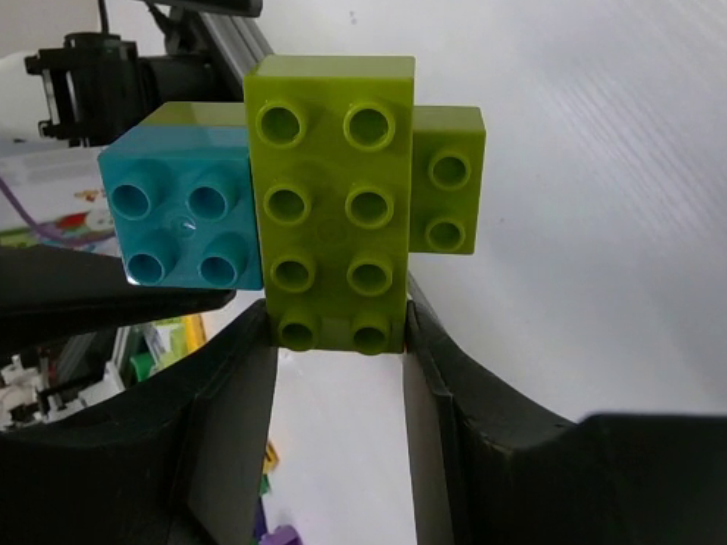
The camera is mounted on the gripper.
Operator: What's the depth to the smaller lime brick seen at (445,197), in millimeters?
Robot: About 123 mm.
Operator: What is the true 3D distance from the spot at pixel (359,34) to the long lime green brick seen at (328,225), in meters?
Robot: ~0.286 m
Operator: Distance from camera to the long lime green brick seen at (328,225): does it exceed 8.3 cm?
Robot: yes
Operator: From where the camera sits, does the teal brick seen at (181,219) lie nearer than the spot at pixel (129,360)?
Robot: yes
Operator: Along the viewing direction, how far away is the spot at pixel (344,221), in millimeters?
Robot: Around 115 mm.
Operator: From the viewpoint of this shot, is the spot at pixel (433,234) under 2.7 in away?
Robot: no
